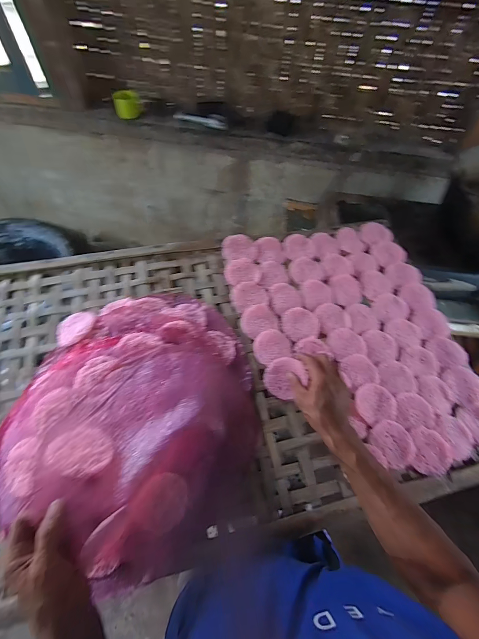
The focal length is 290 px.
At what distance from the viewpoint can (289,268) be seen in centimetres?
69.9

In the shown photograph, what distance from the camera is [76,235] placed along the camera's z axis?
1450 mm

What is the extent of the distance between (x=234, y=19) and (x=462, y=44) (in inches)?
29.44

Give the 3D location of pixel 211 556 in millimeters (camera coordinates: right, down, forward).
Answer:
(-43, 366, 455)

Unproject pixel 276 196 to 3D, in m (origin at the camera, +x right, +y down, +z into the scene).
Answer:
(0.158, -0.529, 1.263)

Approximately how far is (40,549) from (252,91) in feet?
4.49

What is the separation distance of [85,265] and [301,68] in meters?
1.02

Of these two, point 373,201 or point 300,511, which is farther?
point 373,201

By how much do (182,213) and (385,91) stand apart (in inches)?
37.19

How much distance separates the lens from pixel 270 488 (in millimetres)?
492

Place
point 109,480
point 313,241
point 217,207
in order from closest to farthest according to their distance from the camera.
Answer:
point 109,480 → point 313,241 → point 217,207

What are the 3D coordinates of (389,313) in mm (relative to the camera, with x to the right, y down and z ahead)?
(343, -14, 671)

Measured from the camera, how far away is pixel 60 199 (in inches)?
55.66

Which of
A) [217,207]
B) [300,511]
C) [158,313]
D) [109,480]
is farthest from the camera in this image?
[217,207]

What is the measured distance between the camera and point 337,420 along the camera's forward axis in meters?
0.46

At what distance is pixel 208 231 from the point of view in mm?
1472

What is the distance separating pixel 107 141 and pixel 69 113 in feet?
0.49

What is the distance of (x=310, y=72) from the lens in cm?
103.5

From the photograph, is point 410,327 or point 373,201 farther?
point 373,201

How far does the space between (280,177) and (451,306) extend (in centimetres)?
81.6

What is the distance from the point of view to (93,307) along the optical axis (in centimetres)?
61.2

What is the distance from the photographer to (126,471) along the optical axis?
0.40m

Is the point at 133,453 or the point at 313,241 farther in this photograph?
the point at 313,241
